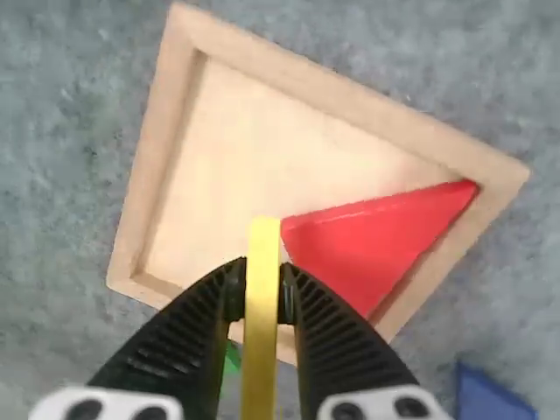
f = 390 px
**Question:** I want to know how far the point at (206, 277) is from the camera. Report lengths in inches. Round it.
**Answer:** 5

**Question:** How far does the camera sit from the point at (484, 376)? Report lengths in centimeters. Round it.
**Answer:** 18

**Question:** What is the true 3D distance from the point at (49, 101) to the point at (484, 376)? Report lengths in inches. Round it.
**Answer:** 9

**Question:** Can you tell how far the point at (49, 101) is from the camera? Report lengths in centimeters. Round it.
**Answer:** 15

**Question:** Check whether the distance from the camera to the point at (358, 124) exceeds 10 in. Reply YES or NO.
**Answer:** NO.

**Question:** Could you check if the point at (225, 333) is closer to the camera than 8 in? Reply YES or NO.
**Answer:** YES.

